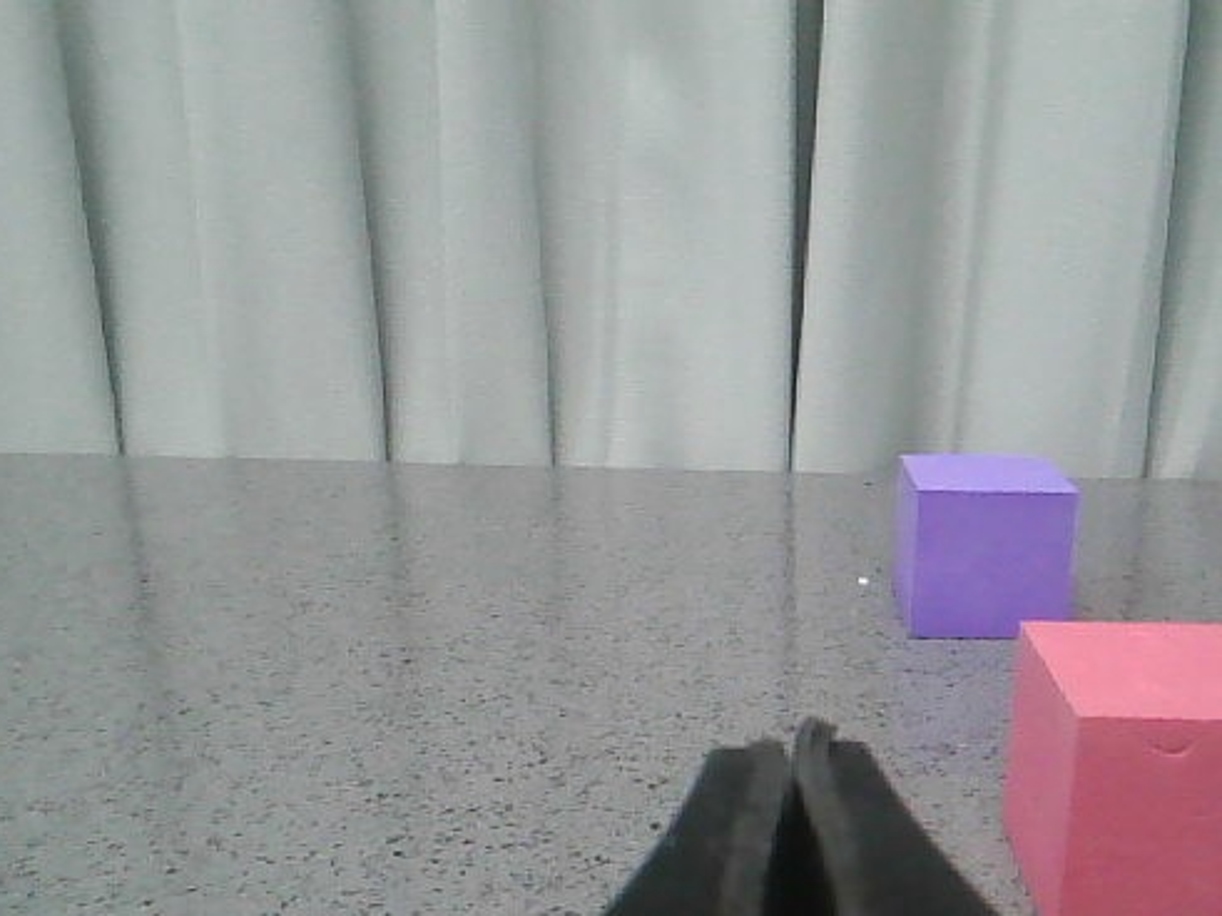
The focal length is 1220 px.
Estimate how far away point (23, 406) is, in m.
0.700
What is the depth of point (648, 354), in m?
0.704
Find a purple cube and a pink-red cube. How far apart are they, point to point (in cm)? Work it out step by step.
Purple cube: pixel (986, 523), depth ~ 46.3 cm
Pink-red cube: pixel (1173, 752), depth ~ 27.2 cm
Difference in the image plane ~ 5.5 cm
Depth difference = 46.3 - 27.2 = 19.1 cm
Total distance = sqrt(difference in the image plane**2 + depth difference**2) = sqrt(5.5**2 + 19.1**2) = 19.9 cm
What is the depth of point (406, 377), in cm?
70.9
